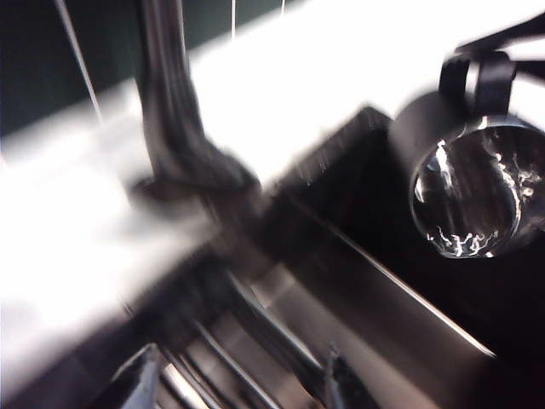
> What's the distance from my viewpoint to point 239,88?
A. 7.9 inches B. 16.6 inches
B
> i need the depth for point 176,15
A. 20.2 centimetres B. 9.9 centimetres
A
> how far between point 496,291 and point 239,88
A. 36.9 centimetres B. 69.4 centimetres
A
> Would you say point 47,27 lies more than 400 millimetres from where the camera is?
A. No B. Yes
A
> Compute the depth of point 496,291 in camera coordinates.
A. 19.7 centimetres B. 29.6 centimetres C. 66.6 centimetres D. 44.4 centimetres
D
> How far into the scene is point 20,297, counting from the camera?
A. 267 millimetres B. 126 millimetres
A
